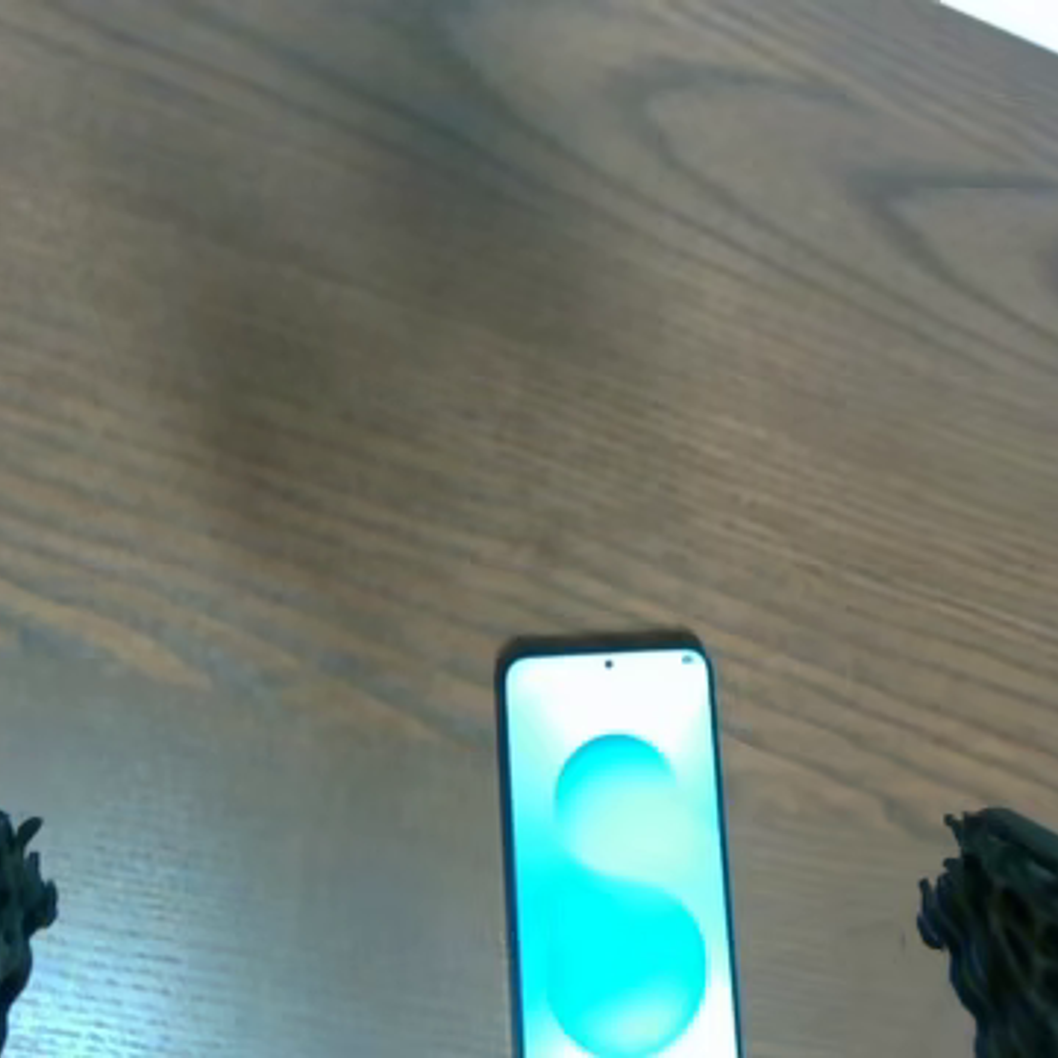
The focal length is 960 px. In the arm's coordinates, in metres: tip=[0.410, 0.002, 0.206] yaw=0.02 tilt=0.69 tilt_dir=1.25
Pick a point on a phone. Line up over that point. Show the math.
Phone: at (618, 865)
Spot straight below the gripper: (289, 761)
Error right in the image ≈ 0.105 m
Error up in the image ≈ -0.032 m
Image right, in the arm's axes = (cos(yaw), sin(yaw)) = (cos(0.02), sin(0.02)) = (1.000, 0.020)
Image up, in the arm's axes = (-sin(yaw), cos(yaw)) = (-0.020, 1.000)
Move = error right · image right + error up · image up = 0.105 · (1.000, 0.020) + (-0.032) · (-0.020, 1.000) = (0.106, -0.030) m
New position = tip + move = (0.410, 0.002) + (0.106, -0.030) = (0.516, -0.028) m
Length of the move = √(0.106² + (-0.030)²) = 0.110 m
Lined up before moving (within 0.02 m)? 0.110 ≥ 0.02, so no
